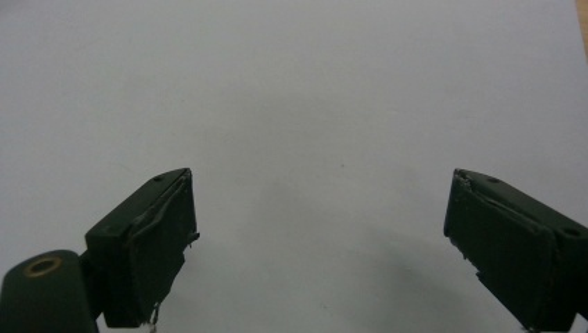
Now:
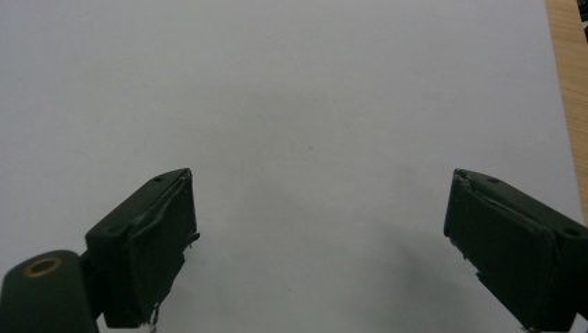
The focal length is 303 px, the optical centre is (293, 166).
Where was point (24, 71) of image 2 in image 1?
[68, 85]
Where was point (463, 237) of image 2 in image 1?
on the gripper
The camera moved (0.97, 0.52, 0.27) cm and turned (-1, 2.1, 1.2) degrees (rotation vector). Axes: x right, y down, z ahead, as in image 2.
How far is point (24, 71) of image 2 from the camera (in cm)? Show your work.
In image 1: (68, 85)
Lens distortion: small
With the camera's turn undone = (68, 85) rotated by (1, -2.1, -1.2) degrees = (47, 82)
Parallax in x = 47 - 24 = 23 px
Pixels from centre = 47 - 293 = -246 px
Depth = (focal length · move right - pixels from centre · move ahead) / parallax = (303 · 0.97 - (-246) · 0.27) / 23 = (293.91 - (-66.42)) / 23 = 360.33 / 23 = 15.7 cm
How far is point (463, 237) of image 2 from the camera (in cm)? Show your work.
In image 1: it moves with the camera, so can't triangulate
Estimated depth ≈ 8.5 cm
